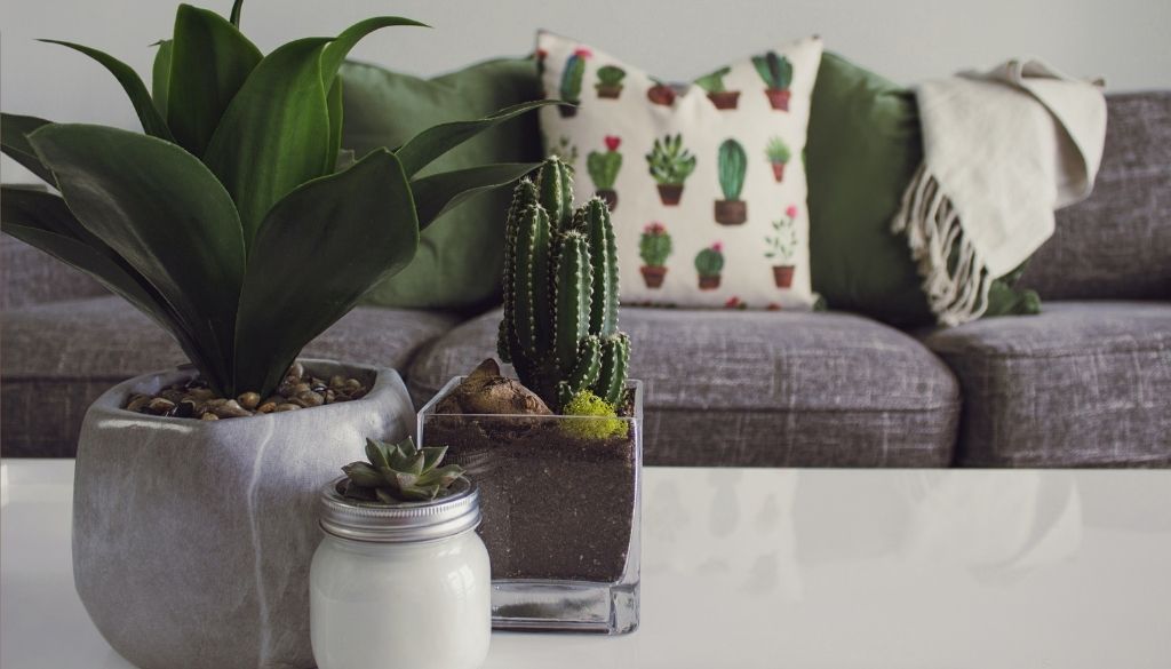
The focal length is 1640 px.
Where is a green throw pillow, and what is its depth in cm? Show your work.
Pixel: (871, 197)
Opposite edges: (827, 52), (909, 326)
Size in the image = √((909 - 827)² + (326 - 52)²) = 286 px
Physical size ≈ 47.0 cm
Depth = focal length · physical size / size in the image = 1640 · 47.0 / 286 = 269.5 cm
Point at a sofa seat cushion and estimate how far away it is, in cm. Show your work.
Pixel: (761, 388)
Opposite edges: (423, 355), (957, 407)
Size in the image = √((957 - 423)² + (407 - 355)²) = 537 px
Physical size ≈ 73.3 cm
Depth = focal length · physical size / size in the image = 1640 · 73.3 / 537 = 223.9 cm
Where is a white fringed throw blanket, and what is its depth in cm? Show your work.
Pixel: (996, 175)
Opposite edges: (931, 308), (1053, 69)
Size in the image = √((1053 - 931)² + (308 - 69)²) = 268 px
Physical size ≈ 43.0 cm
Depth = focal length · physical size / size in the image = 1640 · 43.0 / 268 = 263.1 cm
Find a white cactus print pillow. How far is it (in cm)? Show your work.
Pixel: (693, 172)
Opposite edges: (541, 33), (815, 297)
Size in the image = √((815 - 541)² + (297 - 33)²) = 380 px
Physical size ≈ 61.3 cm
Depth = focal length · physical size / size in the image = 1640 · 61.3 / 380 = 264.6 cm
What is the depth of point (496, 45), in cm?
318.2
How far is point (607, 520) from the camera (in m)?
1.405
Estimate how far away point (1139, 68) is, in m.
3.202
